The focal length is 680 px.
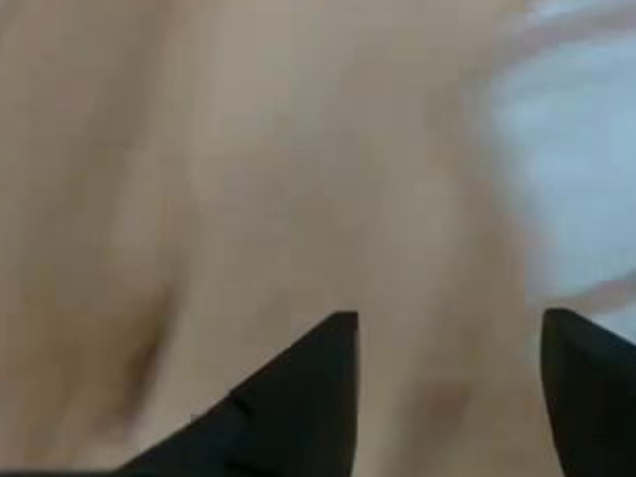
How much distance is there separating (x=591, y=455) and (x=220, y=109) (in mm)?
86

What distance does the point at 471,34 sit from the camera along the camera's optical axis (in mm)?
130

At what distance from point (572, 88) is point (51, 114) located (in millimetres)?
99

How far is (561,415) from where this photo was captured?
93mm

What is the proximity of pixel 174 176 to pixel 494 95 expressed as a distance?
0.06 metres

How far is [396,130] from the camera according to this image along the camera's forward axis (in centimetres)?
13.0

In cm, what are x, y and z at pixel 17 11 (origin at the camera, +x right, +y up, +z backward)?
(-5.2, 4.0, -12.5)

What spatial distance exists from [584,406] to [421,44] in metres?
0.08

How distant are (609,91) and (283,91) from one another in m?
0.07

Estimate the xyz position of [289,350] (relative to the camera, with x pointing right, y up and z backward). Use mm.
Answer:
(-3, -14, -89)

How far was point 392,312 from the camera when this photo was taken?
130 mm

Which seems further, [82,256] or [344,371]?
[82,256]

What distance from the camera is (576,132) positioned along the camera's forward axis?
0.432 feet

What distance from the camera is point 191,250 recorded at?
128mm

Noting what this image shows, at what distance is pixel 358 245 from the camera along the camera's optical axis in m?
0.13

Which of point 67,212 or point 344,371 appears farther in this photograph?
point 67,212

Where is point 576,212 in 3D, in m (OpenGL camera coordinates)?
(0.052, 0.005, -0.132)

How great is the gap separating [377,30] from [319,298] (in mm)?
52

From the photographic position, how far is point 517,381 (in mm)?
132

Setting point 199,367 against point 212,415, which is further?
point 199,367

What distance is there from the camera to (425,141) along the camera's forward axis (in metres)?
0.13
